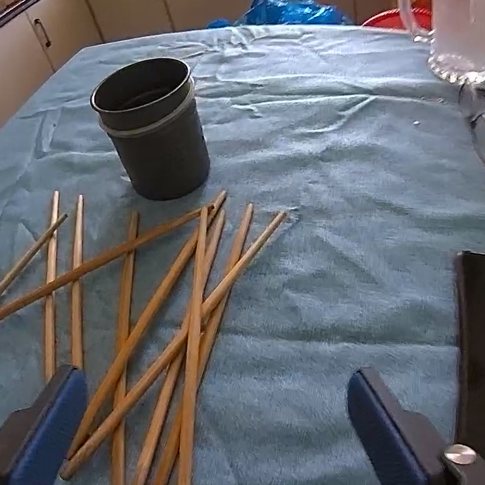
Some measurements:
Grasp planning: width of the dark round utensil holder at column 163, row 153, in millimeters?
It measures about 70mm.
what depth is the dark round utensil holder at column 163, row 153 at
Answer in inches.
It's 11.9in away.
